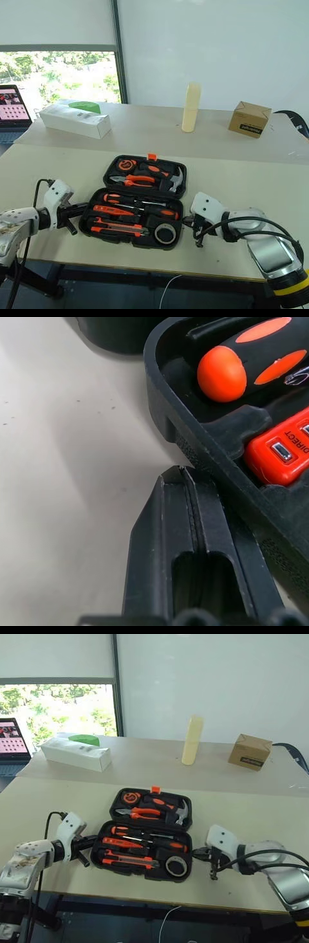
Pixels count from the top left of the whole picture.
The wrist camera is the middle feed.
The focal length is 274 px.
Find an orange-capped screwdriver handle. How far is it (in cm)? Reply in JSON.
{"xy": [263, 347], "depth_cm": 11.0}
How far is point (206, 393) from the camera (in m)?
0.11
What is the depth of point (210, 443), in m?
0.08
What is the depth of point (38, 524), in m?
0.09
